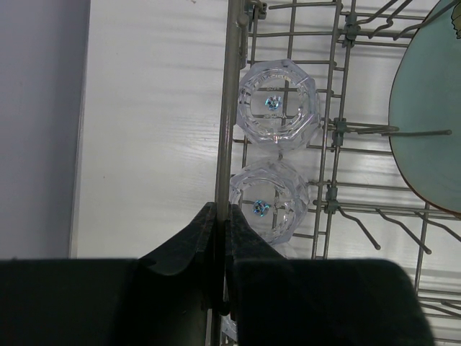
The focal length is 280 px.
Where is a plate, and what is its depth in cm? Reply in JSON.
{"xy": [425, 104], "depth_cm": 25.8}
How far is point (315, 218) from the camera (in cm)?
34.1
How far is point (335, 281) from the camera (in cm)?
3.2
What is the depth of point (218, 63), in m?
0.35
